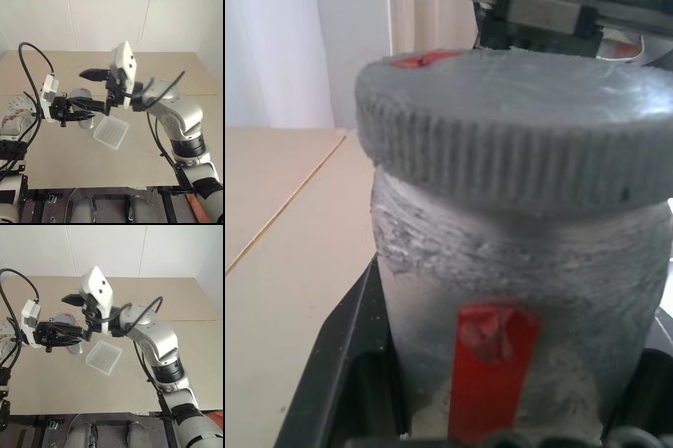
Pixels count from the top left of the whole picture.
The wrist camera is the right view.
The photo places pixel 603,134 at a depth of 4.8 centimetres.
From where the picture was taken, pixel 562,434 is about 6.2 centimetres away.
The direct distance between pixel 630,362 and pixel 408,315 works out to 3.8 centimetres.
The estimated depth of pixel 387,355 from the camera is 6.1 centimetres.
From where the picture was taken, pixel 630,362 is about 6.1 centimetres away.
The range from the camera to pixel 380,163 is 5.8 centimetres.
